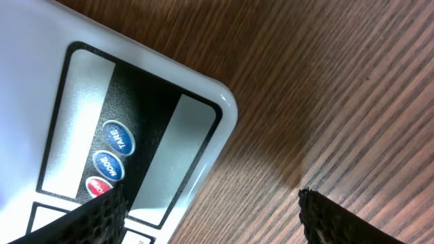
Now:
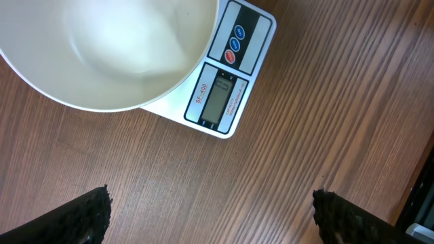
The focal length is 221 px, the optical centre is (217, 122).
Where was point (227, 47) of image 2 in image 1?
[90, 172]
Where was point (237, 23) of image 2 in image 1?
[107, 115]
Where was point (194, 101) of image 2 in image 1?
out of view
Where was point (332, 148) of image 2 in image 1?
out of view
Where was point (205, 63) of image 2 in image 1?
[35, 205]
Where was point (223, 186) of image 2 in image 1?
out of view
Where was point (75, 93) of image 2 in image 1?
out of view
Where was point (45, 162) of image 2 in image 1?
out of view
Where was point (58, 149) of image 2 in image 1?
out of view
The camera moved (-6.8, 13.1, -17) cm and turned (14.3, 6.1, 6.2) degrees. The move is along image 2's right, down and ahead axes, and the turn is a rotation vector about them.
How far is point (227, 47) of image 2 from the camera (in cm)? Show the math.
Match in image 1: (90, 172)
Lens distortion: small
Corrected for the turn = (90, 172) rotated by (-14.3, -6.1, -6.2) degrees = (51, 260)
Shift in y = 260 - 47 = 213 px
Pixels from centre = 260 - 122 = 138 px
Depth = (focal length × move down - pixels from centre × move ahead) / shift = (221 × 13.1 - 138 × (-17)) / 213 = (2895.1 - (-2346)) / 213 = 5241.1 / 213 = 24.6 cm
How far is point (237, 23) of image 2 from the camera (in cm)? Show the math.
Match in image 1: (107, 115)
Lens distortion: small
Corrected for the turn = (107, 115) rotated by (-14.3, -6.1, -6.2) degrees = (75, 187)
Shift in y = 187 - 23 = 164 px
Pixels from centre = 187 - 122 = 65 px
Depth = (focal length × move down - pixels from centre × move ahead) / shift = (221 × 13.1 - 65 × (-17)) / 164 = (2895.1 - (-1105)) / 164 = 4000.1 / 164 = 24.4 cm
